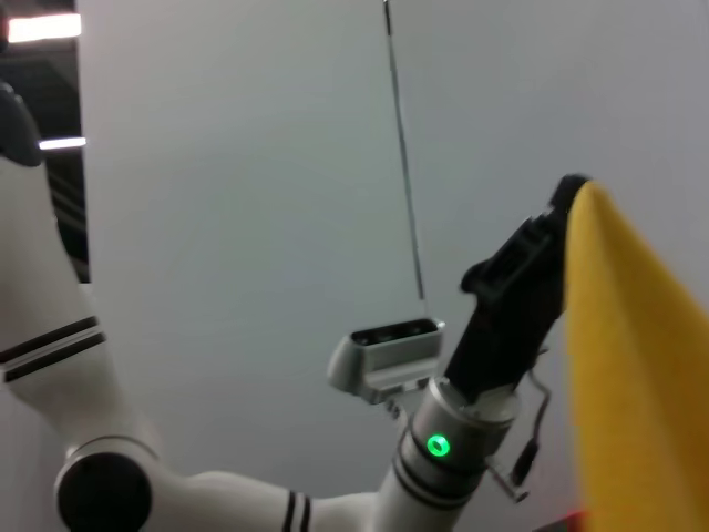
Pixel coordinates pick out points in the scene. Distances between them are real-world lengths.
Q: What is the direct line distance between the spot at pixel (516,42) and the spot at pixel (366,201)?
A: 0.276 metres.
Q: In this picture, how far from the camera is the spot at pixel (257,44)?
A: 0.828 metres.
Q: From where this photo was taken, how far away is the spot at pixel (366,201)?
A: 0.816 metres.
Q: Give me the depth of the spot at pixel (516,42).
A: 0.844 metres.
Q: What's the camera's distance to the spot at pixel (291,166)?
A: 0.815 metres.
